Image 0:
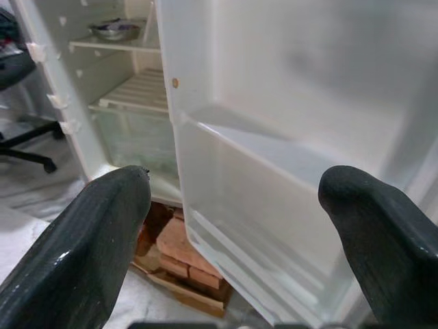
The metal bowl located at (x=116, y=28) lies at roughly 654 mm from the camera.
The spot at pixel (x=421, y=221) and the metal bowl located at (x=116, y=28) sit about 739 mm from each other.
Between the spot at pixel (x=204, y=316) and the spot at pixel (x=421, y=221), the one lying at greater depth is the spot at pixel (x=204, y=316).
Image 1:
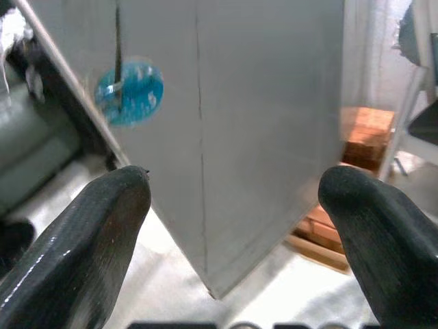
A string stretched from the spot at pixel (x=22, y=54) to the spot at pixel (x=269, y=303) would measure 1165 mm.
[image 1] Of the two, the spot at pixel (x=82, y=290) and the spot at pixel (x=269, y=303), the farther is the spot at pixel (x=269, y=303).
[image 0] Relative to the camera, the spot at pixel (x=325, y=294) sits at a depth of 412 mm.
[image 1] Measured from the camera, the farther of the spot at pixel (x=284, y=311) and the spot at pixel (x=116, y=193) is the spot at pixel (x=284, y=311).
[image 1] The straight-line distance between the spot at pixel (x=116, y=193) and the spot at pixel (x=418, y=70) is 658 mm.
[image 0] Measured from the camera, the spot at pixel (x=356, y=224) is 82 mm away.
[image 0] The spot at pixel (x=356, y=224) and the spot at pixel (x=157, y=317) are 859 mm apart.
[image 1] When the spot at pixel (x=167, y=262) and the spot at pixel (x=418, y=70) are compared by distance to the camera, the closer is the spot at pixel (x=418, y=70).
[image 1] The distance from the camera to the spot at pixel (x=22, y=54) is 981 mm.
